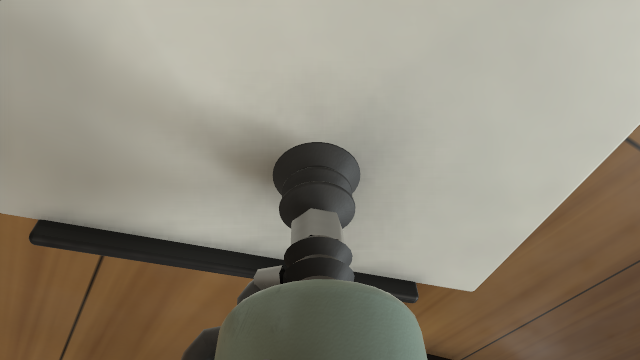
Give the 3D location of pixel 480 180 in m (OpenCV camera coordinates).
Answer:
(0.047, 0.000, 0.122)

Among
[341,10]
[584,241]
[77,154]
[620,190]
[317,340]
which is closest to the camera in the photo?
[317,340]

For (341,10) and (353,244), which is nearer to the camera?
(341,10)

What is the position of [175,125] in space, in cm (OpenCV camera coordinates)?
(-3.7, -1.4, 10.7)

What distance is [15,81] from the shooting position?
97mm

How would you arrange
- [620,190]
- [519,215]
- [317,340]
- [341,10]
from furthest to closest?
[620,190], [519,215], [341,10], [317,340]

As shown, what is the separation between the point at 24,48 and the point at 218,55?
0.042 meters

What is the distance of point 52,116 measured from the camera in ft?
0.341

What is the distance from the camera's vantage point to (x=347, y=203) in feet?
0.350

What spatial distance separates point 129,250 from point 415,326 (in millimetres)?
95

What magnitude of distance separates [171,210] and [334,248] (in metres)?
0.060

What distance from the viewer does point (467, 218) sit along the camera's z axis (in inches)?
5.24

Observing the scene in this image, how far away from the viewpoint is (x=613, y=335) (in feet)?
0.972

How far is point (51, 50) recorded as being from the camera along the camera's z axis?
0.303 feet

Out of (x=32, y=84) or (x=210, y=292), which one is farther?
(x=210, y=292)

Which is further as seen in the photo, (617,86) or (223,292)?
(223,292)

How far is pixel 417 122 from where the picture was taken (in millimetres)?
108

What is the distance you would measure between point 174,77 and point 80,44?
0.066 ft

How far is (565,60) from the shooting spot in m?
0.097

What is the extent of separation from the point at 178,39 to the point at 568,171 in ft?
0.361

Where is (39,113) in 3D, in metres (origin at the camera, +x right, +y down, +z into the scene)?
(-0.069, -0.016, 0.103)

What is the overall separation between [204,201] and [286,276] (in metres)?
0.045

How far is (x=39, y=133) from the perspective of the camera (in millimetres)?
107
